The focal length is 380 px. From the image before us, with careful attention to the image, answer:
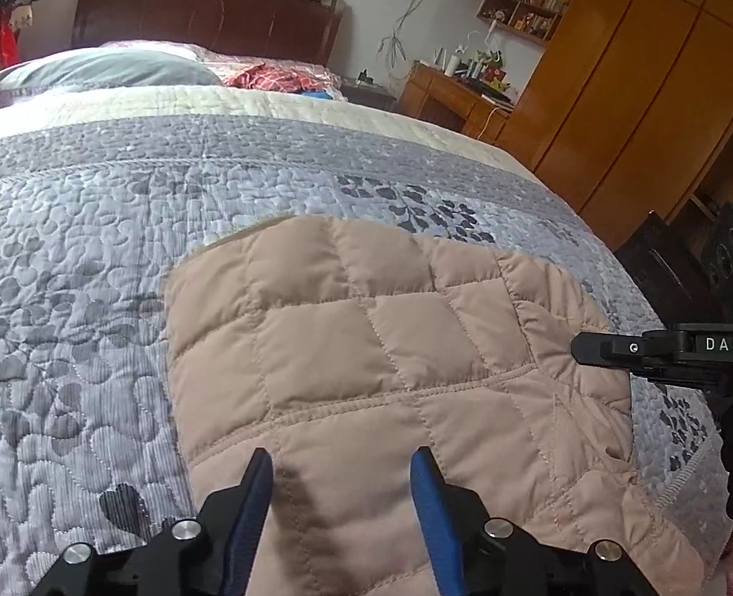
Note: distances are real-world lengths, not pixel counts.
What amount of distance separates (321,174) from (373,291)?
0.936 feet

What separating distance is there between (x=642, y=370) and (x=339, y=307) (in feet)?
0.617

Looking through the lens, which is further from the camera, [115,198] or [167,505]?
[115,198]

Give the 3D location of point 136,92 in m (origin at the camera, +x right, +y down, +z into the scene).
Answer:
(-0.374, -0.370, 0.498)

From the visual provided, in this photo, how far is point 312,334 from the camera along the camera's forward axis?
0.157m

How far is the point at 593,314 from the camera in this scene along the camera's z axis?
9.22 inches

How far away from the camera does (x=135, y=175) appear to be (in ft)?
1.057

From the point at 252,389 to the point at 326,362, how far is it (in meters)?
0.031

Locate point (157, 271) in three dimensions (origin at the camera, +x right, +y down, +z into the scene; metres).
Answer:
(-0.151, -0.024, 0.250)

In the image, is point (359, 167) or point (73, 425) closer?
point (73, 425)

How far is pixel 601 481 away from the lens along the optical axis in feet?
0.454

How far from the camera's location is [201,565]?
2.30 inches

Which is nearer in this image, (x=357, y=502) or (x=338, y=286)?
(x=357, y=502)

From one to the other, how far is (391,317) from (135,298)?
0.174m

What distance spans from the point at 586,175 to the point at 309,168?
5.426 feet

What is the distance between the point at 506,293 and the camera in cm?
21.3

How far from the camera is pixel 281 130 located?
0.486 meters

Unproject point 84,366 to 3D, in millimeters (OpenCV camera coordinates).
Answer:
(-163, 34, 176)

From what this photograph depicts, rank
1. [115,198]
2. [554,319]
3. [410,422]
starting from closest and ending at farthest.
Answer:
[410,422] < [554,319] < [115,198]

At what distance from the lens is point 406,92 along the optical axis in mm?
2692

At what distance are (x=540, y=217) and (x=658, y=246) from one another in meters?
0.696

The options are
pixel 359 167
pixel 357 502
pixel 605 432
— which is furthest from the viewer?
pixel 359 167

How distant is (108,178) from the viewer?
12.09 inches
